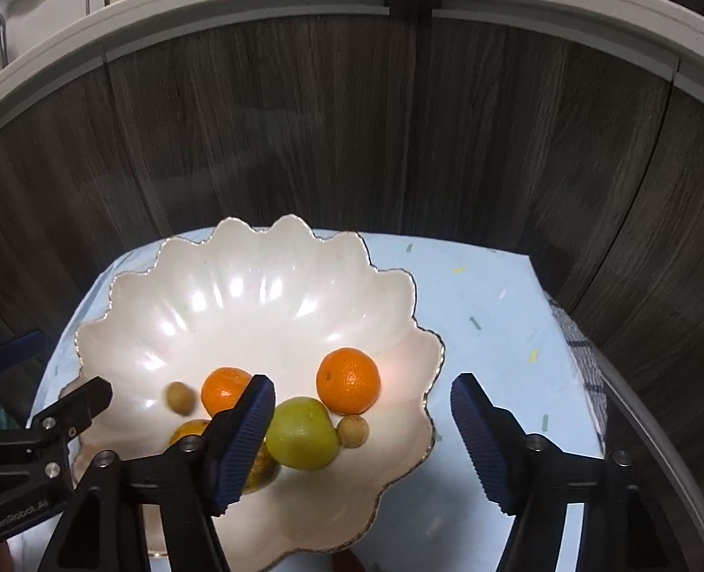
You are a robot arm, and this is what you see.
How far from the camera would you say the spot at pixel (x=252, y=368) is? 25.0 centimetres
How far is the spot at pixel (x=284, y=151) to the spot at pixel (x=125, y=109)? 24.6 centimetres
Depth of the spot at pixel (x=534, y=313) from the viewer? 27.9 centimetres
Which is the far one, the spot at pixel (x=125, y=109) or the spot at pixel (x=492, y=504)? the spot at pixel (x=125, y=109)
